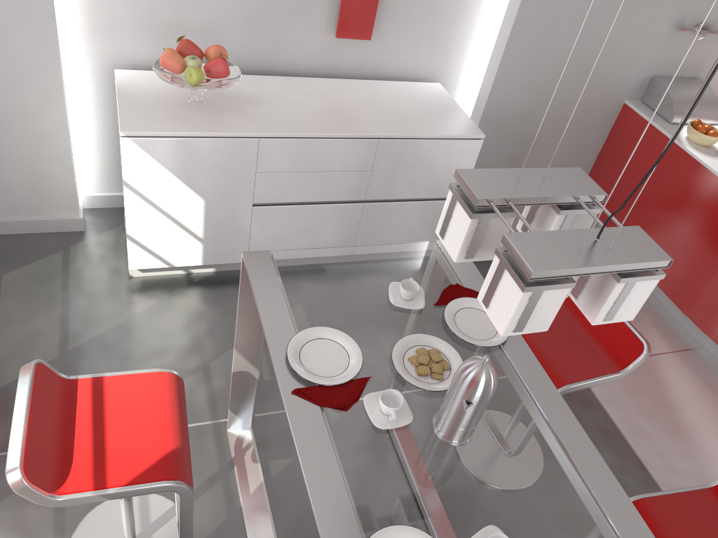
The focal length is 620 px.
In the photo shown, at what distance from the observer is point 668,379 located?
135 inches

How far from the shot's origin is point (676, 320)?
12.6 ft

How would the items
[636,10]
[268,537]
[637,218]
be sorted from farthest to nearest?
[637,218] > [636,10] > [268,537]

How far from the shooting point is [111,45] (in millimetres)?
3052

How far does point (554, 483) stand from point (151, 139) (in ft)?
6.93

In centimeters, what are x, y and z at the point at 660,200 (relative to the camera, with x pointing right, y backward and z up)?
(187, -385, 42)

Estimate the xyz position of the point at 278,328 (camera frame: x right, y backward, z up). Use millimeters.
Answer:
(-234, -1797, -171)

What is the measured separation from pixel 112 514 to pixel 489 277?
1.86 metres

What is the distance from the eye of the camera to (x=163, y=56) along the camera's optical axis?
277 cm

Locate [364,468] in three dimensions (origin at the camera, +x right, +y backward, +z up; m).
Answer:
(0.01, -1.50, -0.48)

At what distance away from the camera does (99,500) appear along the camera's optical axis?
1.62 meters

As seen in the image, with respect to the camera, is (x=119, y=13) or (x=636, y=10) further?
(x=636, y=10)

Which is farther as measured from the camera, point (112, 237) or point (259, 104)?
point (112, 237)

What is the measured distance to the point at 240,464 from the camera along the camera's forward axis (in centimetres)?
253

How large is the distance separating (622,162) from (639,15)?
36.2 inches

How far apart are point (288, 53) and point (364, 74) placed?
0.47 meters

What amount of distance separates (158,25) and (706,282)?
3295mm

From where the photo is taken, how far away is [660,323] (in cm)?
378

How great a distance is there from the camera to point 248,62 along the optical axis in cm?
332

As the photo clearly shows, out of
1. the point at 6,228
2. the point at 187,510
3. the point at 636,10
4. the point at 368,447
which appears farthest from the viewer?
the point at 636,10

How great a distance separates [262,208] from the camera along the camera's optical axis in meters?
3.14

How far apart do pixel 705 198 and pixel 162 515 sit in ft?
10.7

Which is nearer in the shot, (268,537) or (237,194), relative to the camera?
(268,537)
